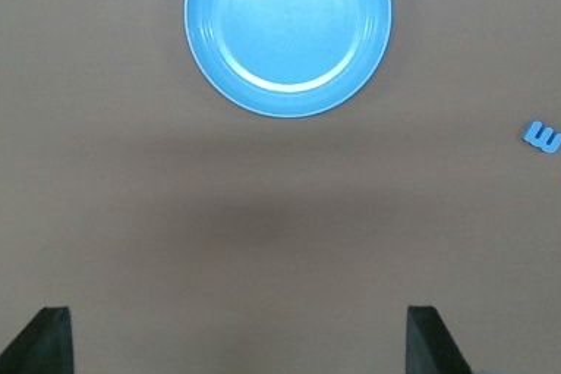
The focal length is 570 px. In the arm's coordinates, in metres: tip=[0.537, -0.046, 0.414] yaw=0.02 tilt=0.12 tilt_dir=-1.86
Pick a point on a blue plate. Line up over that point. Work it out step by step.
Blue plate: pixel (287, 12)
Going straight down, the gripper lands at: (280, 85)
Gap right in the image ~ 0.008 m
Gap up in the image ~ 0.072 m
Image right, in the arm's axes = (cos(yaw), sin(yaw)) = (cos(0.02), sin(0.02)) = (1.000, 0.020)
Image up, in the arm's axes = (-sin(yaw), cos(yaw)) = (-0.020, 1.000)
Move = gap right * image right + gap up * image up = 0.008 * (1.000, 0.020) + 0.072 * (-0.020, 1.000) = (0.007, 0.072) m
Target = tip + move = (0.537, -0.046) + (0.007, 0.072) = (0.544, 0.026) m
Length of the move = sqrt(0.007**2 + 0.072**2) = 0.072 m
Lined up already (within 0.02 m)? 0.072 >= 0.02, so no
